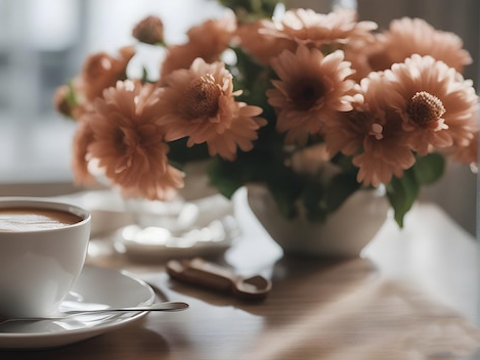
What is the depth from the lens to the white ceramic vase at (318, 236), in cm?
92.5
